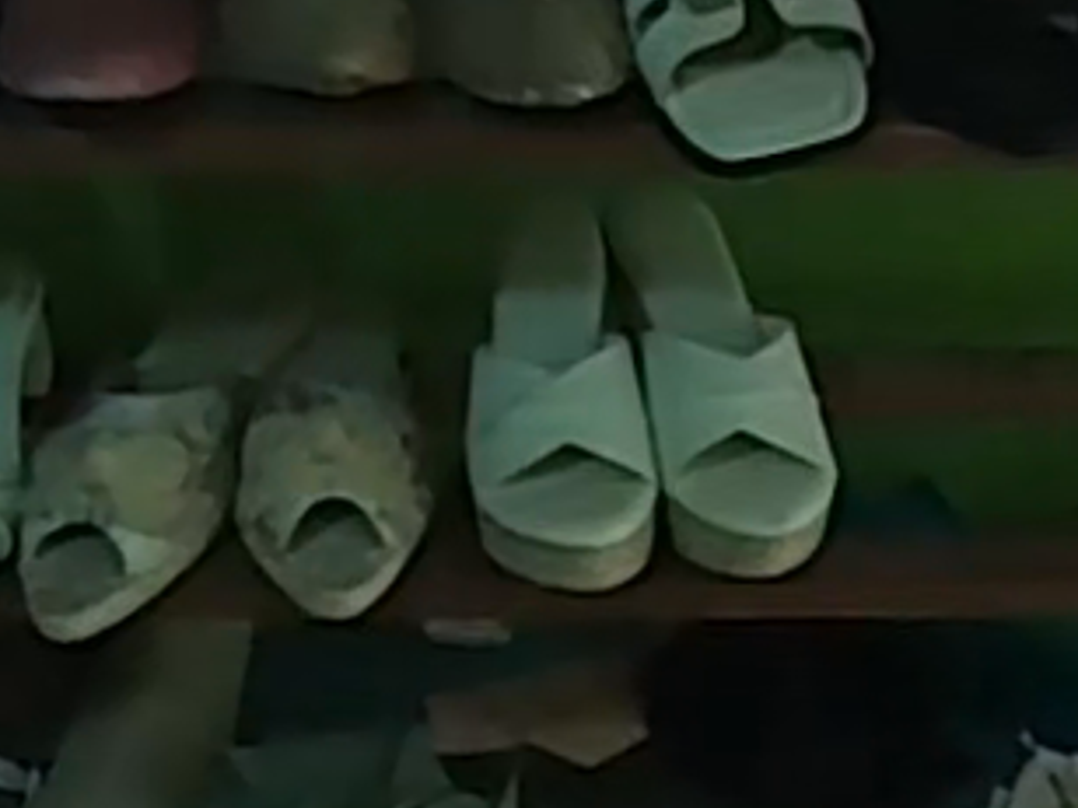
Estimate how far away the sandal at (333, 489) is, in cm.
101.8
